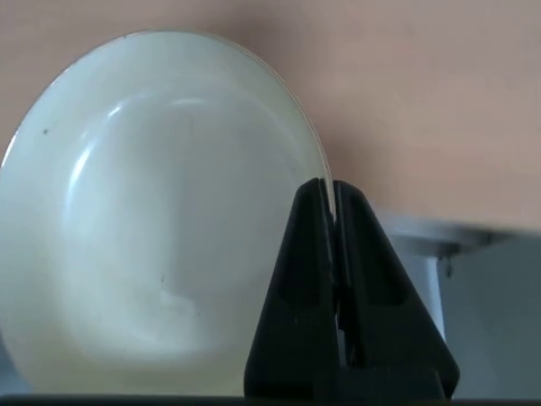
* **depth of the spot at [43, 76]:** 0.302 m
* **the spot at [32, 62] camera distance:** 0.307 m
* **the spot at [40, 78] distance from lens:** 0.303 m
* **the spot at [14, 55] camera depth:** 0.314 m
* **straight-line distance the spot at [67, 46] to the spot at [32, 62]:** 0.035 m
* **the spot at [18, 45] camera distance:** 0.314 m
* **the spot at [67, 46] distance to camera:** 0.297 m
